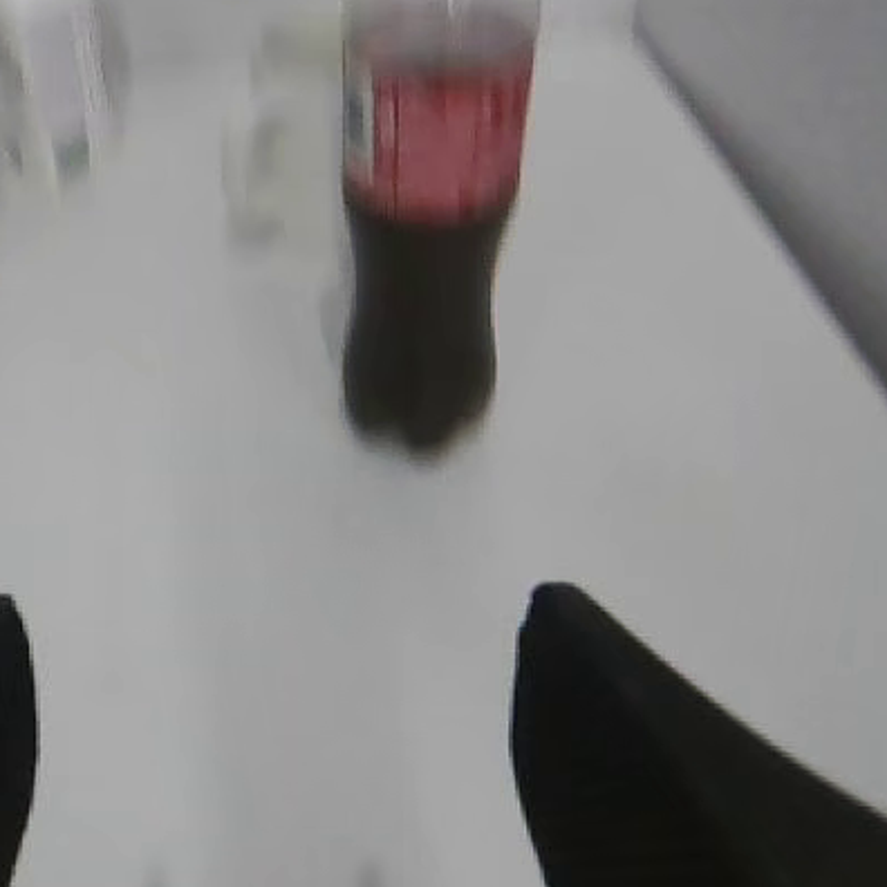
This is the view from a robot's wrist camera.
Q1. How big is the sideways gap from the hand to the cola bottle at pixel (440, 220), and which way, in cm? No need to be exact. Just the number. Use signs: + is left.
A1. -5

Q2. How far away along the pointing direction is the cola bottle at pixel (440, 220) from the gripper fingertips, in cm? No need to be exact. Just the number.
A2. 23

